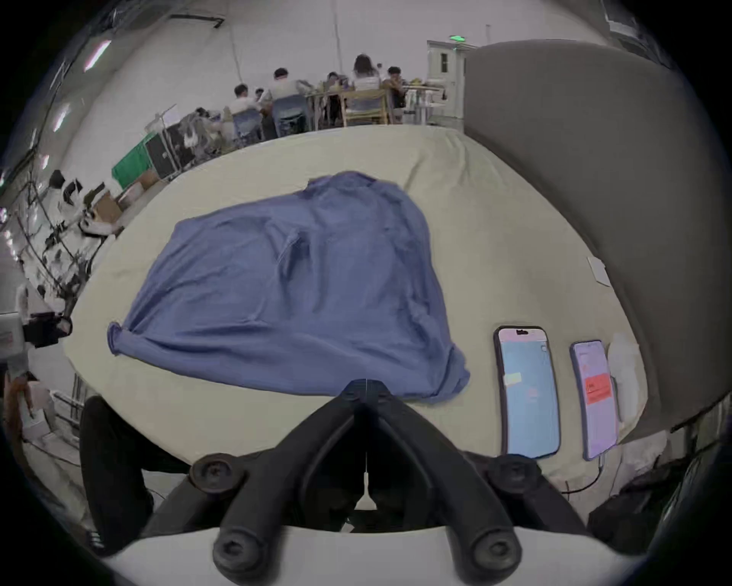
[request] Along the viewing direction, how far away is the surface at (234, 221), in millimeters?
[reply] 416mm
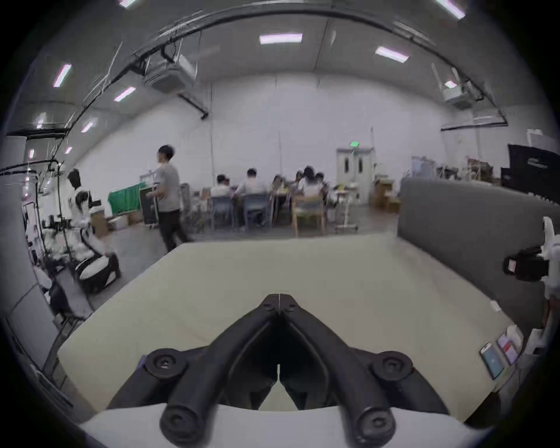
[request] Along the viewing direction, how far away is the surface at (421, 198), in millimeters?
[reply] 905mm
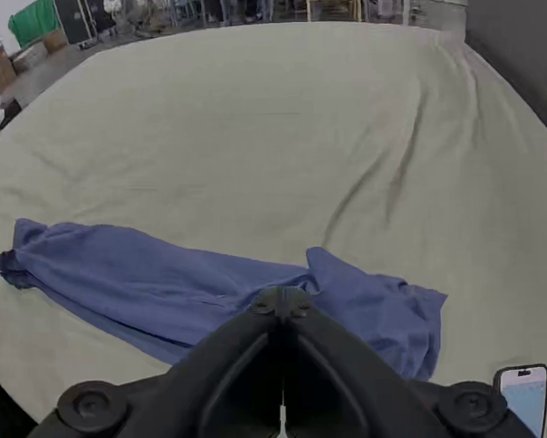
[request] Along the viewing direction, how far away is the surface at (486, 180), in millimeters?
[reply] 375mm
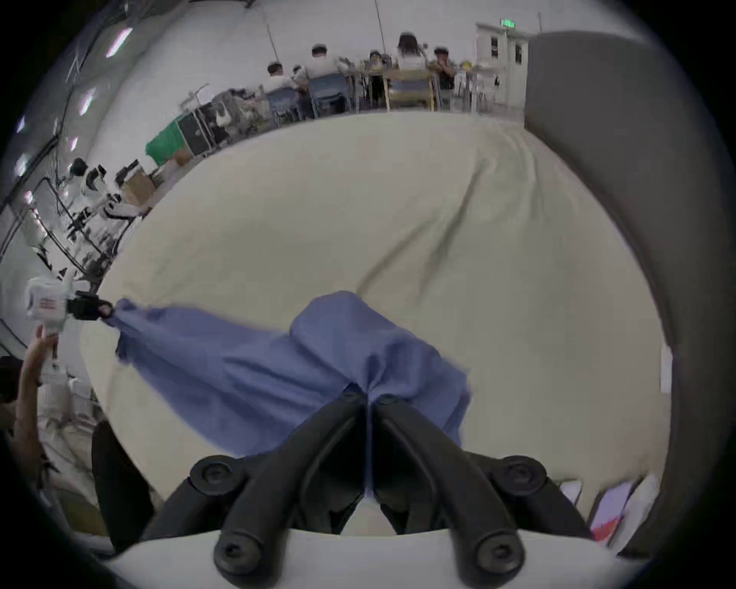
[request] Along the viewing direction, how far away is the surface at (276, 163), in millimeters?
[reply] 578mm
